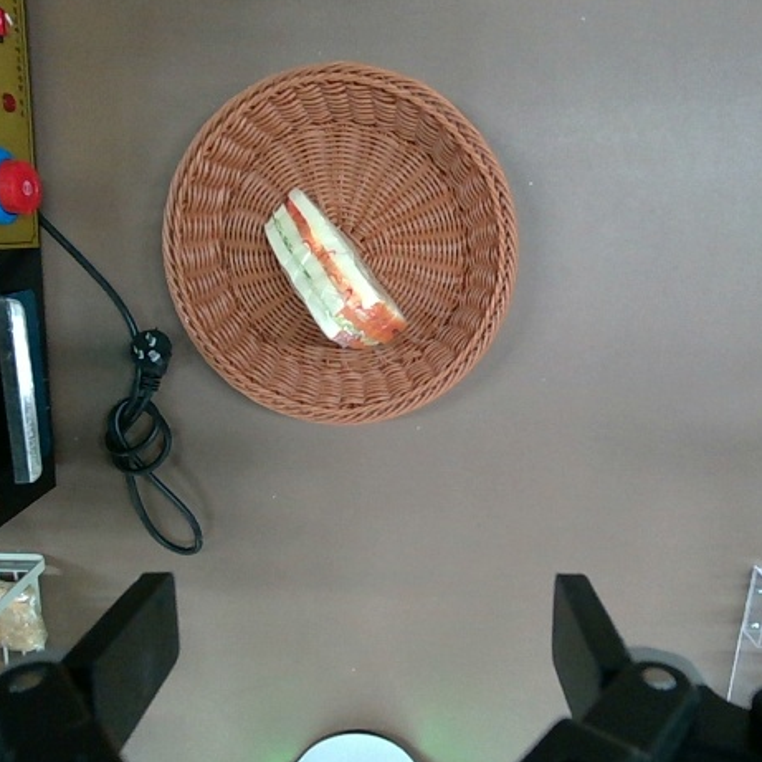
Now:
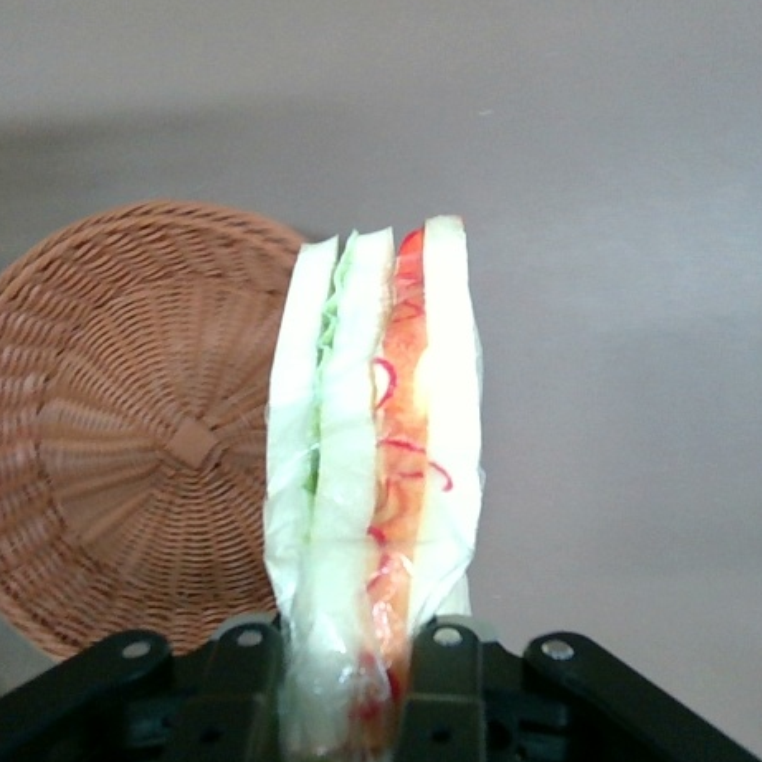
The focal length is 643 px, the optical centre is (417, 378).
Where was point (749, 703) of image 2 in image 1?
[699, 461]
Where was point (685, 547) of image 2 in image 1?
[674, 355]
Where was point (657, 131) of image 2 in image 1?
[704, 49]
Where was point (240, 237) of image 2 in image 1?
[402, 97]
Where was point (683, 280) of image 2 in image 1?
[704, 165]
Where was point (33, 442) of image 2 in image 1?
[219, 240]
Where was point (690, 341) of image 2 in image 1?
[701, 210]
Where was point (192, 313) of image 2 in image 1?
[350, 152]
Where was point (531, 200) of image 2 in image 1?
[606, 92]
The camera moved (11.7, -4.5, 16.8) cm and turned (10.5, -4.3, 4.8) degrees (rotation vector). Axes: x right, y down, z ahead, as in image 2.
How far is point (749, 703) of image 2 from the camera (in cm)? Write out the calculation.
Match in image 1: (699, 461)
Lens distortion: small
Without the rotation = (699, 461) rotated by (-10.5, 4.3, -4.8) degrees = (783, 562)
Parallax in y = 562 - 703 = -141 px
Pixels from centre = 562 - 378 = 184 px
Depth = (focal length · move down - pixels from centre · move ahead) / parallax = (643 · (-4.5) - 184 · 16.8) / (-141) = (-2893.5 - 3091.2) / (-141) = -5984.7 / (-141) = 42.4 cm
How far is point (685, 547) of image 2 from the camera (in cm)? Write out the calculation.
Match in image 1: (674, 355)
Lens distortion: small
Without the rotation = (674, 355) rotated by (-10.5, 4.3, -4.8) degrees = (736, 450)
Parallax in y = 450 - 547 = -97 px
Pixels from centre = 450 - 378 = 72 px
Depth = (focal length · move down - pixels from centre · move ahead) / parallax = (643 · (-4.5) - 72 · 16.8) / (-97) = (-2893.5 - 1209.6) / (-97) = -4103.1 / (-97) = 42.3 cm
